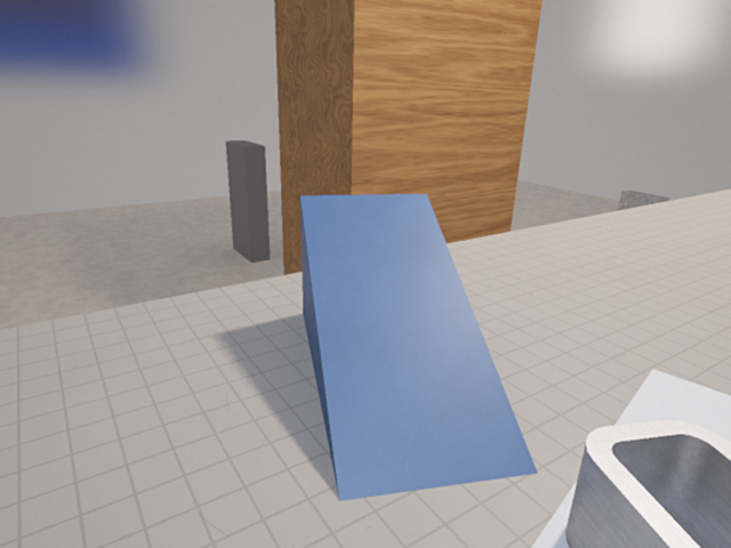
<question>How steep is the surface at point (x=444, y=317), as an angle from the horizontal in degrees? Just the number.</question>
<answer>26</answer>
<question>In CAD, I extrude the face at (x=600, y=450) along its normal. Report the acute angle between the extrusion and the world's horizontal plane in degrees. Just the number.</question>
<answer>90</answer>
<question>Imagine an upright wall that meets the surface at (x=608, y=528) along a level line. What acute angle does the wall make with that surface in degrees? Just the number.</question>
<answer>0</answer>
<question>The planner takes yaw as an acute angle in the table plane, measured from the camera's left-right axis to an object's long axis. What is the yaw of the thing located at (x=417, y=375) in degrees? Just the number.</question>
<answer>78</answer>
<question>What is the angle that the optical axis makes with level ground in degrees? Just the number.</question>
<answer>21</answer>
